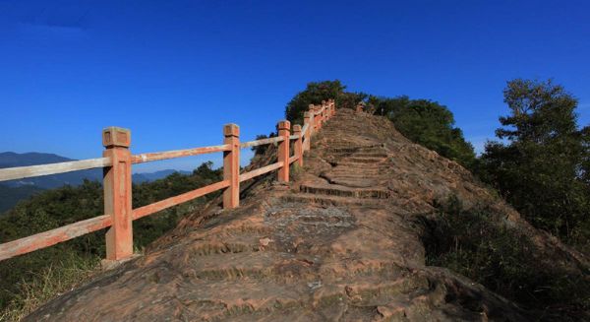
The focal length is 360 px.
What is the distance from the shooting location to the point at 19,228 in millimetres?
22328

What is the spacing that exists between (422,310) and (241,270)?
4.42 feet

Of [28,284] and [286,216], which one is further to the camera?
[286,216]

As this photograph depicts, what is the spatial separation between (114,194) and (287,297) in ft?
6.02

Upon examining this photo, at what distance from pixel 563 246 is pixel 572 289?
348 cm

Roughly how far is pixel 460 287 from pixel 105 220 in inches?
115

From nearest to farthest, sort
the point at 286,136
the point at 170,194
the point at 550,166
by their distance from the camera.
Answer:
1. the point at 286,136
2. the point at 550,166
3. the point at 170,194

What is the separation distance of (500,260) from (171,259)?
2.95m

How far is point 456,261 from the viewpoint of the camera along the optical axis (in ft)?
11.0

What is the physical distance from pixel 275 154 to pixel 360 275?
761 cm

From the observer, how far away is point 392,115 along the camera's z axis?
35.9 m

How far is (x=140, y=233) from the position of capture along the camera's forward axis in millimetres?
28547

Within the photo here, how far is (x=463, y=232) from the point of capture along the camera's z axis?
393cm

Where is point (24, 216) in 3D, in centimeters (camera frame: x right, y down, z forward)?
(-1681, 342, 2245)

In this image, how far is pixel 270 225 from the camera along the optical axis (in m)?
3.95

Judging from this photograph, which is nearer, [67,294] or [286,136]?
[67,294]

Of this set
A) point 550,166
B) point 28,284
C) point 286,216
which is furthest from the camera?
point 550,166

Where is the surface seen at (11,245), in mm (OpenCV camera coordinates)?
(-1855, 553, 2367)

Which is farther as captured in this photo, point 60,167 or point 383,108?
point 383,108

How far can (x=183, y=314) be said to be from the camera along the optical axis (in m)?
2.23

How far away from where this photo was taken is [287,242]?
3504 millimetres

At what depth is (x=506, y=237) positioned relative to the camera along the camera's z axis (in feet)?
12.3

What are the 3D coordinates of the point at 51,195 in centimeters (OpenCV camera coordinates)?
(-2498, 353, 3716)
